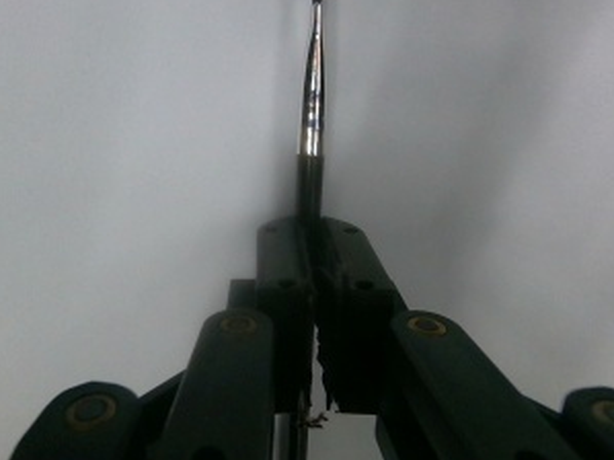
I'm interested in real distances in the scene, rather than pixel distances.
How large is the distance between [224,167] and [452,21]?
6.2 cm

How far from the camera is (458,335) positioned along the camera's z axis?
0.235ft

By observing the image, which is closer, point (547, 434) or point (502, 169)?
point (547, 434)

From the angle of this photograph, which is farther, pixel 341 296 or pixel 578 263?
pixel 578 263

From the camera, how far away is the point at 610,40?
0.11 metres

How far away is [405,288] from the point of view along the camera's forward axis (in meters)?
0.12

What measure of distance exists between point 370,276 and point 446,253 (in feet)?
0.15

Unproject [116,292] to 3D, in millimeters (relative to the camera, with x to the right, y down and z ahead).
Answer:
(-48, 16, 107)

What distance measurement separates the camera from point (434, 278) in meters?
0.12

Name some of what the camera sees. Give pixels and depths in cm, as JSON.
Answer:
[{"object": "slender rod", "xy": [313, 83], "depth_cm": 10.3}]

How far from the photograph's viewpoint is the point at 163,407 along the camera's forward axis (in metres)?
0.06

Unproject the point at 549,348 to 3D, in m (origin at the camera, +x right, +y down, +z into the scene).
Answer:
(0.066, 0.033, 0.129)

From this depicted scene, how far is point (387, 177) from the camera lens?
111 mm

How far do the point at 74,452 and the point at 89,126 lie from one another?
0.241ft

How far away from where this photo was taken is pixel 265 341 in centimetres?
6.8

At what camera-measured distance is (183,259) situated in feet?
0.35

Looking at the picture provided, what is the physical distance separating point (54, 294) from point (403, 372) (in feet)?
0.28

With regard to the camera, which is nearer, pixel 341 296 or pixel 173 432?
pixel 173 432
